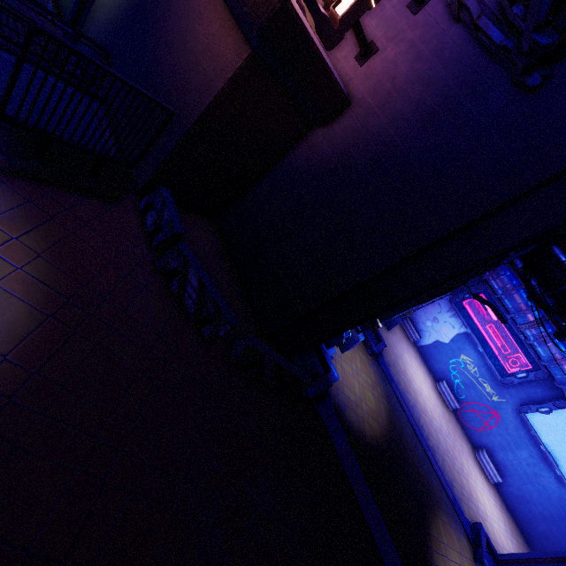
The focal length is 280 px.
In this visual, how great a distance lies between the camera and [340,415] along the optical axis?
33.9 ft

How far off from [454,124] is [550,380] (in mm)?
24022

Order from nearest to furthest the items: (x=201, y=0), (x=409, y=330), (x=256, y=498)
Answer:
1. (x=256, y=498)
2. (x=201, y=0)
3. (x=409, y=330)

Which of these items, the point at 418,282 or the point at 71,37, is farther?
the point at 71,37

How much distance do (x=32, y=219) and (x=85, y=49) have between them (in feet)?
28.3

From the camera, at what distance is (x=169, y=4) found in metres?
7.39

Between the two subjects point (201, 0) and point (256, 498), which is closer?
point (256, 498)

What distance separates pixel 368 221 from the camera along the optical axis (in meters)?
7.43

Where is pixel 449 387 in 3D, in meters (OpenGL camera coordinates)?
(13.83, -8.70, -23.48)

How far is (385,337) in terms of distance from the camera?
19.5 m

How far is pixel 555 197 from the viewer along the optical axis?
5.82 m

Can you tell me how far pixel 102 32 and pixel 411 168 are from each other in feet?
35.8

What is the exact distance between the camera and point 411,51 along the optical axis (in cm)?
699

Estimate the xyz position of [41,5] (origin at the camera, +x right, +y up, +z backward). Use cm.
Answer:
(-583, 668, -682)

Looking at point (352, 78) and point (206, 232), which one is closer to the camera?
point (352, 78)

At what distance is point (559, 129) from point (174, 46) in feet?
29.0

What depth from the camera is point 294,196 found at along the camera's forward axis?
28.4 feet

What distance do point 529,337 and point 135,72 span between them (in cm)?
2557

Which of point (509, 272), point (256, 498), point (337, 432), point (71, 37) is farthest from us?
point (509, 272)

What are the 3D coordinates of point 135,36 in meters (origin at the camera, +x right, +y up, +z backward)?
(-4.28, 7.15, -8.22)

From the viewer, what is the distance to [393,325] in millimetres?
20797

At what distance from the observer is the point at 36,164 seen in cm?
568

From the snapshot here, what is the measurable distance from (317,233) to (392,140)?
301 cm
